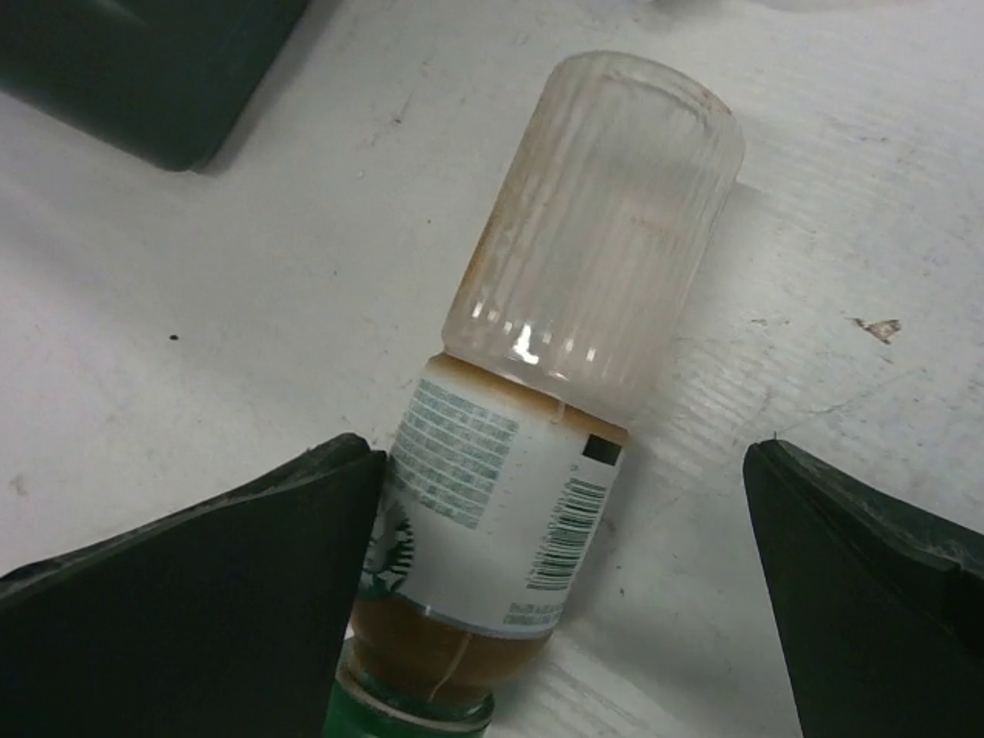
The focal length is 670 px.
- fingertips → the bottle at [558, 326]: 2.8 centimetres
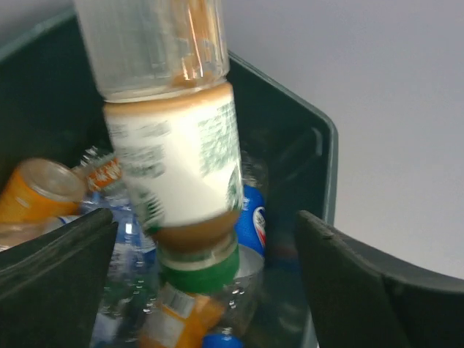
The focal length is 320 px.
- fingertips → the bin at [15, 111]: 18.7 centimetres
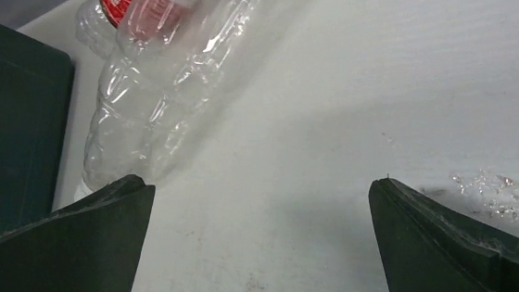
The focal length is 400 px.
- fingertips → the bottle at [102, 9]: 20.2 centimetres
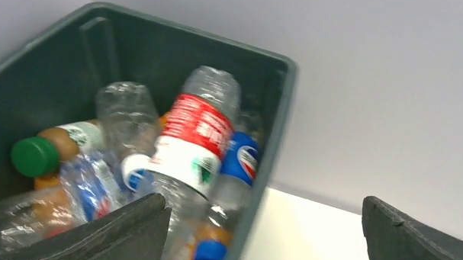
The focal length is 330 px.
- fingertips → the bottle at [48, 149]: 29.4 centimetres
